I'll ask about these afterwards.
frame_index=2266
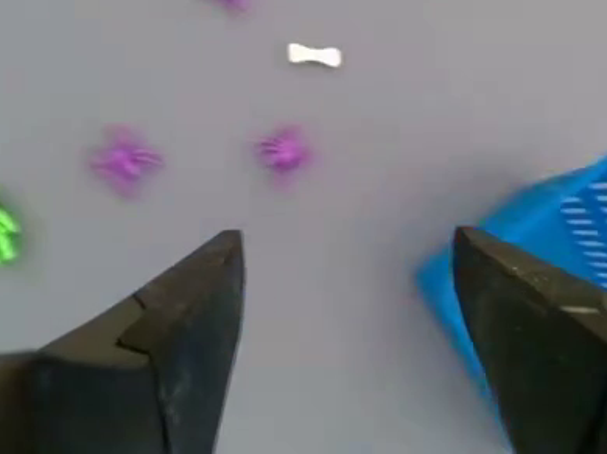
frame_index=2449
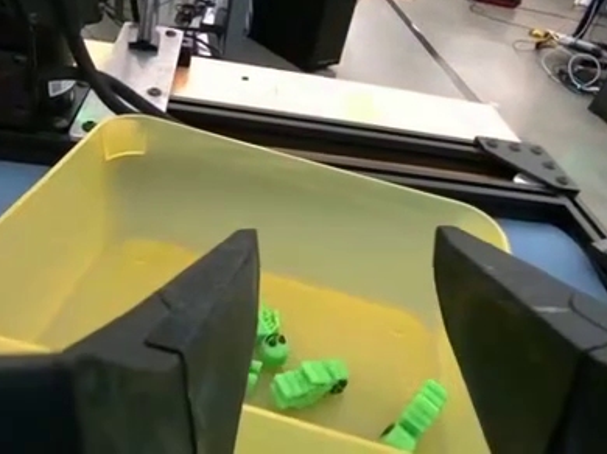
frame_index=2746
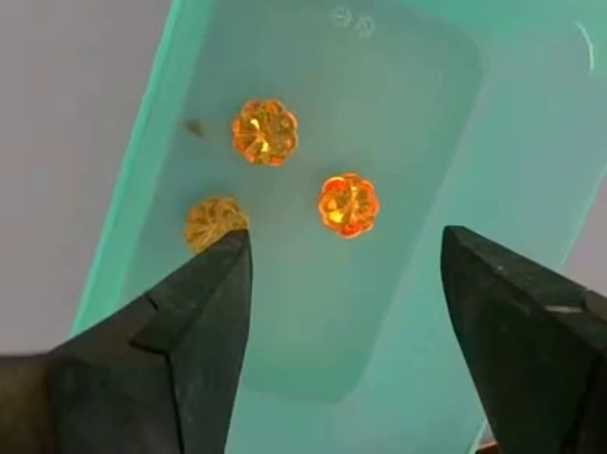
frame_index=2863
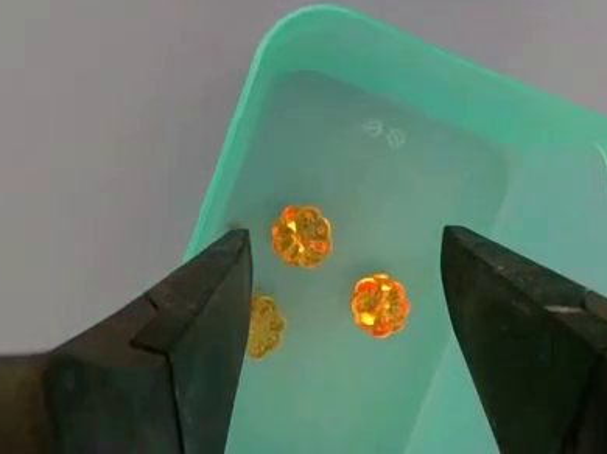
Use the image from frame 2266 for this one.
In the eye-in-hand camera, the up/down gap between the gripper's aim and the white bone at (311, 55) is 1 in up.
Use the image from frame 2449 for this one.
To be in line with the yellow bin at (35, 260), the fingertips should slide 4 in left.
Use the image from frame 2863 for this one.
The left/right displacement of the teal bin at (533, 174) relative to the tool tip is 3 in right.
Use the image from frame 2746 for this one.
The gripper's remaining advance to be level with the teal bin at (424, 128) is 4 in.
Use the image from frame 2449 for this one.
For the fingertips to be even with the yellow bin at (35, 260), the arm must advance 3 in.
